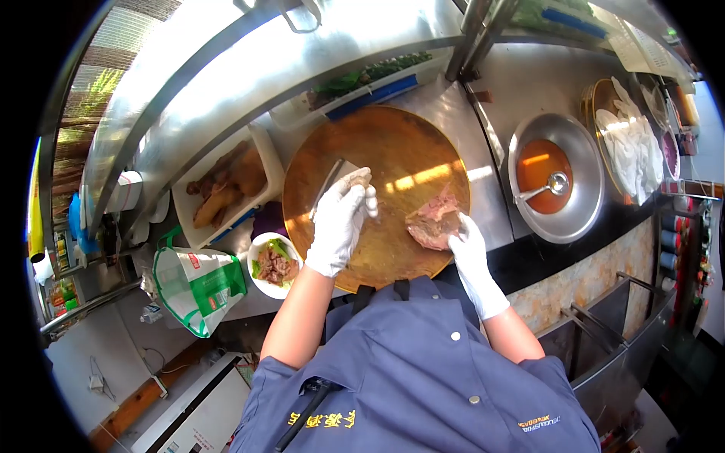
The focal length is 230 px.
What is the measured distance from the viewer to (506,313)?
37.9 cm

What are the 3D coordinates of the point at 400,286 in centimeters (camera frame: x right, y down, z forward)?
(3.7, 10.1, 46.2)

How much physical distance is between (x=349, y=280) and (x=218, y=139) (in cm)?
46.6

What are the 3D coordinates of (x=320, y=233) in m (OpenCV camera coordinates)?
(-0.094, -0.005, 0.346)

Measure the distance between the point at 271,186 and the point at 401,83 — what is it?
394 millimetres

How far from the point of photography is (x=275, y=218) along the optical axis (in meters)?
0.619

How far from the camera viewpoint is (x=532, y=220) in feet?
1.650

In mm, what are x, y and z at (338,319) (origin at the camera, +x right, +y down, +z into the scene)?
(-111, 208, 555)

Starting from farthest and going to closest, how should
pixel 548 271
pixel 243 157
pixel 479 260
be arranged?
pixel 548 271, pixel 243 157, pixel 479 260

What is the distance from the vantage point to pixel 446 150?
51.0cm

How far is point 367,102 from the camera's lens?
48.5 cm

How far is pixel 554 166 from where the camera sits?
0.567 metres

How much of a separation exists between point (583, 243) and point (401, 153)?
1660 millimetres

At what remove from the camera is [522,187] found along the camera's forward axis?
23.10 inches

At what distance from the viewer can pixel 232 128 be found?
379mm

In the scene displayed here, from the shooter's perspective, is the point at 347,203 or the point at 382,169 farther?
the point at 382,169

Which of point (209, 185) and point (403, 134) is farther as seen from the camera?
point (209, 185)

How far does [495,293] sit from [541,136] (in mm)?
469

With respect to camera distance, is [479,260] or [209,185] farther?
[209,185]

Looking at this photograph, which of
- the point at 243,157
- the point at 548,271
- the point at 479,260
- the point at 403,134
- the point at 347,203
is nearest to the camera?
the point at 347,203

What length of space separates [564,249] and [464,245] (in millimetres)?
1462

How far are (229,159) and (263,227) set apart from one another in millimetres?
244

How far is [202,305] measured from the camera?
20.10 inches
